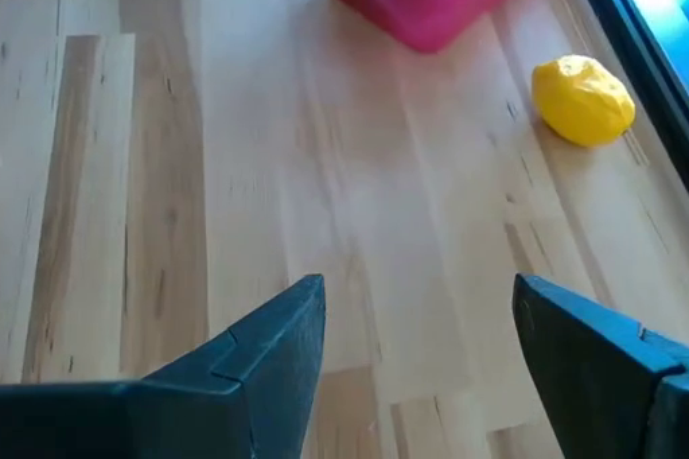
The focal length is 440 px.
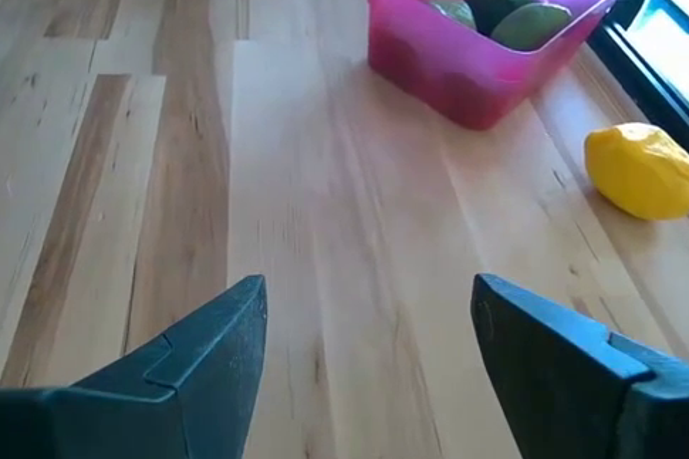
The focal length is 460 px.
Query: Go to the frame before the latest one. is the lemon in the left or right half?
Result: right
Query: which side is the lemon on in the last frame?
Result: right
